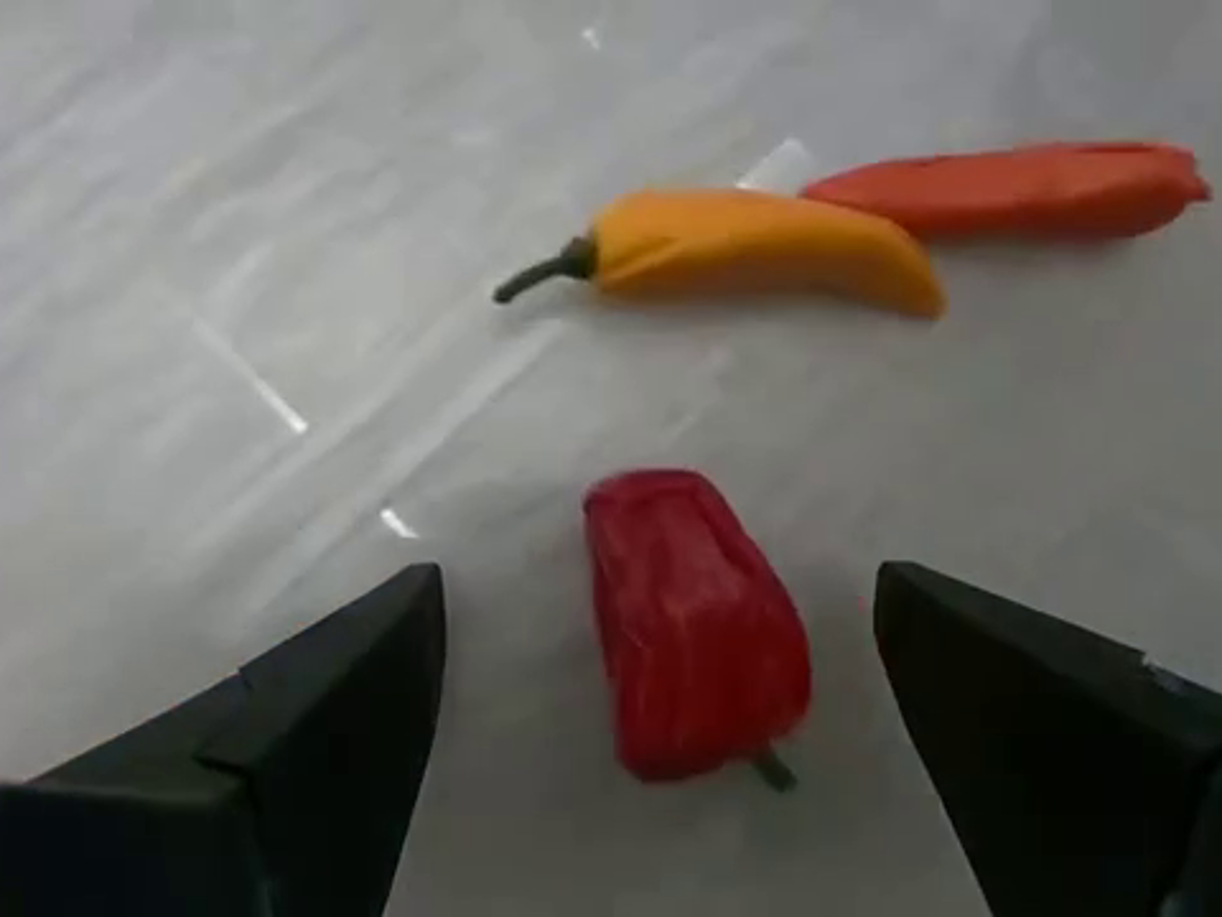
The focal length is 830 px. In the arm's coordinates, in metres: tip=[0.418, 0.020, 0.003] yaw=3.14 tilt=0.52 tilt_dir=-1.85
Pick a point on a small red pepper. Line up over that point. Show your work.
Small red pepper: pixel (706, 648)
Going straight down, the gripper lands at: (655, 610)
Offset right in the image: about 0.001 m
Offset up in the image: about -0.004 m
Image right, in the arm's axes = (cos(yaw), sin(yaw)) = (cos(3.14), sin(3.14)) = (-1.000, 0.002)
Image up, in the arm's axes = (-sin(yaw), cos(yaw)) = (-0.002, -1.000)
Move = offset right * image right + offset up * image up = 0.001 * (-1.000, 0.002) + (-0.004) * (-0.002, -1.000) = (-0.001, 0.004) m
New position = tip + move = (0.418, 0.020) + (-0.001, 0.004) = (0.417, 0.024) m
Length of the move = sqrt((-0.001)^2 + 0.004^2) = 0.004 m
Lined up before the move (within 0.02 m)? 0.004 < 0.02, so yes
